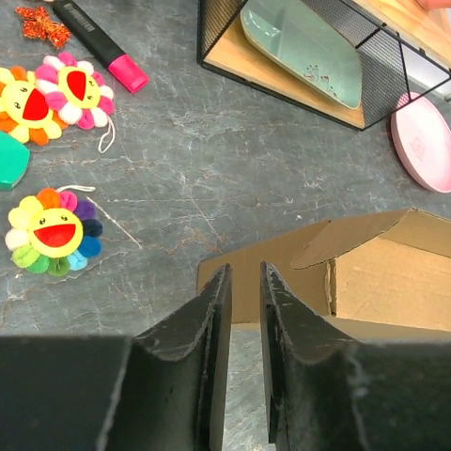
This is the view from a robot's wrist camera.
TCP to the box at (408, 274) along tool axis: 0.062 meters
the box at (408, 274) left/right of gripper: Right
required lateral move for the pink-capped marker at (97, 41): Left
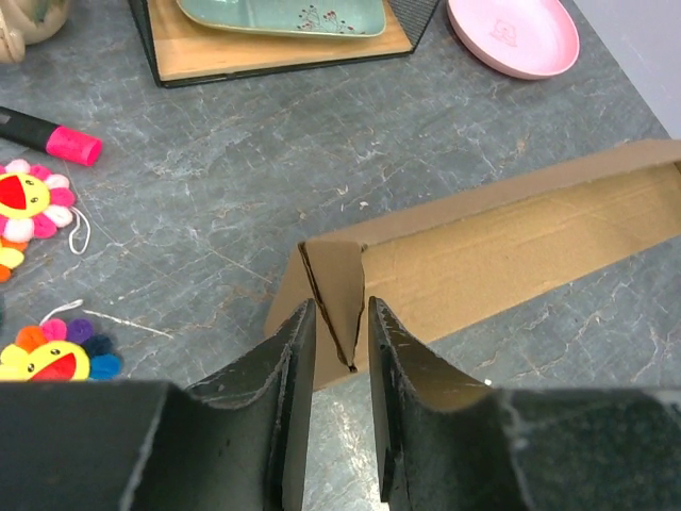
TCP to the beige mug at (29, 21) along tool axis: 0.284 meters
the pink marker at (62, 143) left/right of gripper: Left
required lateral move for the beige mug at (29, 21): Left
